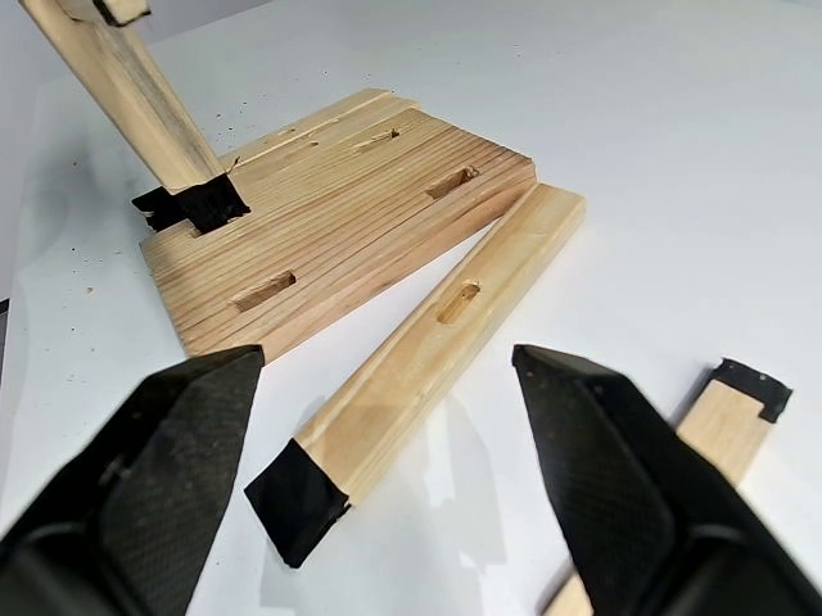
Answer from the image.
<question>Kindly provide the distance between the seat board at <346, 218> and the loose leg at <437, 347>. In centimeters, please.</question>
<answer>10.8</answer>
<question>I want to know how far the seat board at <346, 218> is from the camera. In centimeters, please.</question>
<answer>23.5</answer>
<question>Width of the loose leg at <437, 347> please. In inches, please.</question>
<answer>1.4</answer>
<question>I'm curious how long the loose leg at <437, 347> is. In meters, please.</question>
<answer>0.223</answer>
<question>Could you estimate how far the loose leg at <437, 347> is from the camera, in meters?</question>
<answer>0.176</answer>
